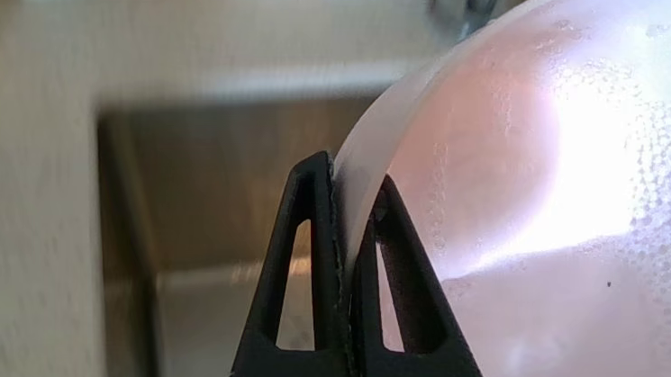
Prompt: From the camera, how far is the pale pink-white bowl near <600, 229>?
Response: Approximately 17.3 cm.

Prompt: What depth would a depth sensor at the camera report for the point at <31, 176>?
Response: Approximately 27.4 cm.

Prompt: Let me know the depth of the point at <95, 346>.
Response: Approximately 22.9 cm.

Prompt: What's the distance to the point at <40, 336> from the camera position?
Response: Approximately 22.5 cm.

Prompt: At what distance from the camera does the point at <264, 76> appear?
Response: Approximately 34.8 cm.

